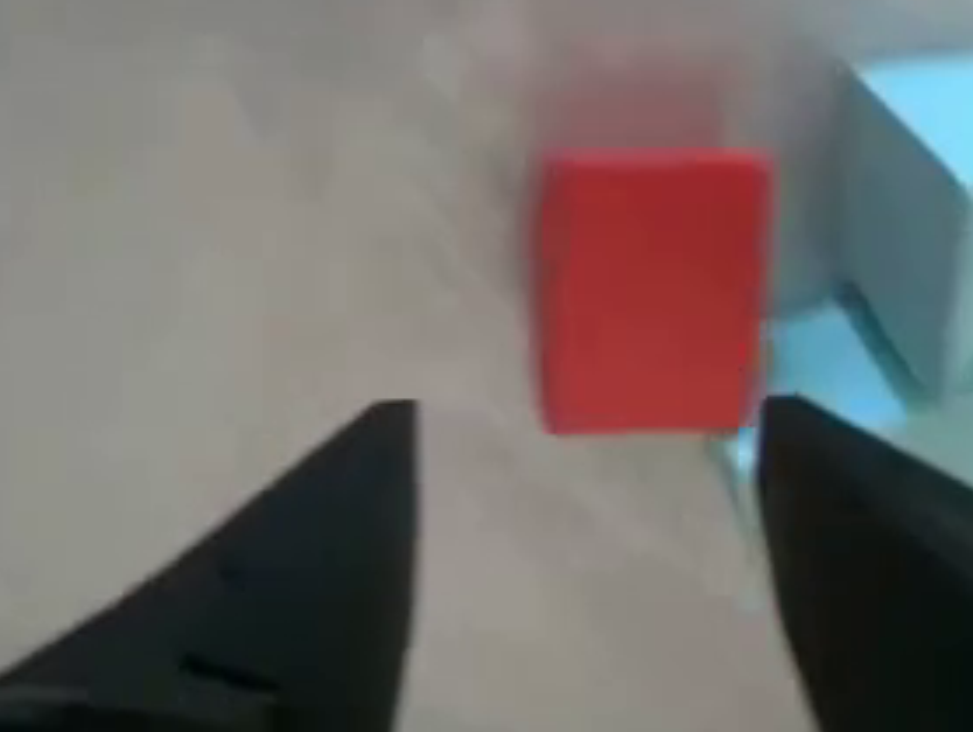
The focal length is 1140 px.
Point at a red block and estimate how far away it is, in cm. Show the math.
Position in the image: (649, 292)
Opposite edges: (652, 148), (652, 432)
Apparent size = 432 − 148 = 284 px
True size ≈ 3.9 cm
Depth = focal length × true size / apparent size = 1140 × 3.9 / 284 = 15.7 cm
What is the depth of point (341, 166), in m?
0.16
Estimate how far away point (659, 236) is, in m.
0.14
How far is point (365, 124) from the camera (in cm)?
15.9
